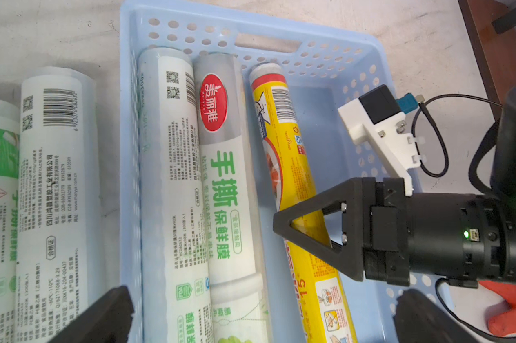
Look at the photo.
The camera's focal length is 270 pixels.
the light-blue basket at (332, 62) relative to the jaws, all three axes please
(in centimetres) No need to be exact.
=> To get to the light-blue basket: 7cm right, 3cm up and 25cm forward.
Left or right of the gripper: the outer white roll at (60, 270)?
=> left
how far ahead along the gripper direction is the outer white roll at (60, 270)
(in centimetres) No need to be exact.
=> About 6cm along the axis.
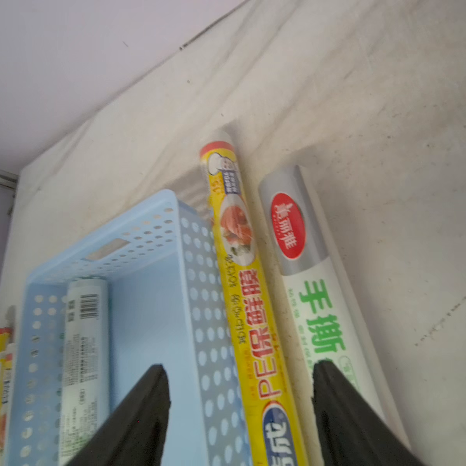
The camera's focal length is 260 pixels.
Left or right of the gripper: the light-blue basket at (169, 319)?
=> left
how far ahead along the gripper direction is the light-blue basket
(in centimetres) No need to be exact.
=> About 16cm along the axis.
